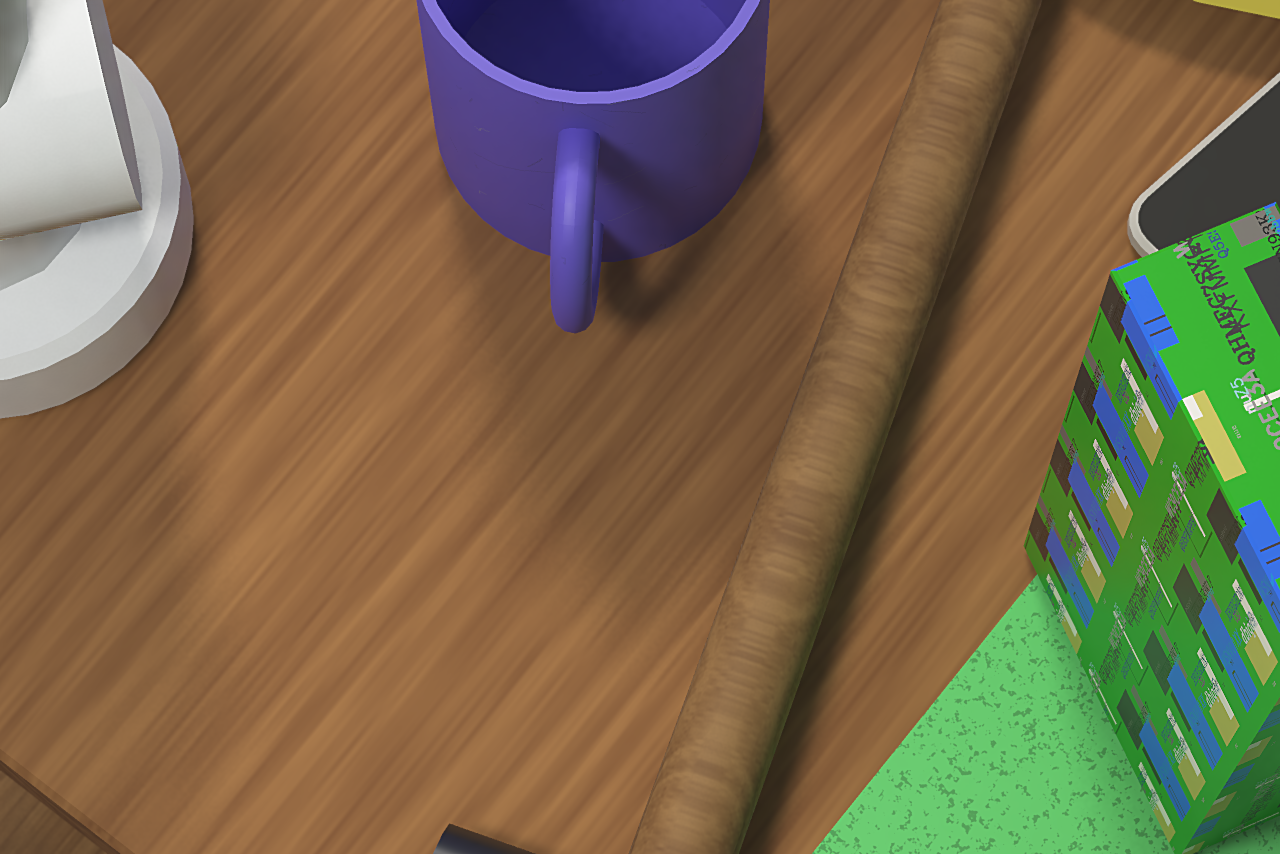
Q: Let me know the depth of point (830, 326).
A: 921 mm.
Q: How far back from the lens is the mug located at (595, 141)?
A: 869 mm.
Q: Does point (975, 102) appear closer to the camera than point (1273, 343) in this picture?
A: No.
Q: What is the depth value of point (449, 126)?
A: 918 mm.
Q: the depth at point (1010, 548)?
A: 925 mm.
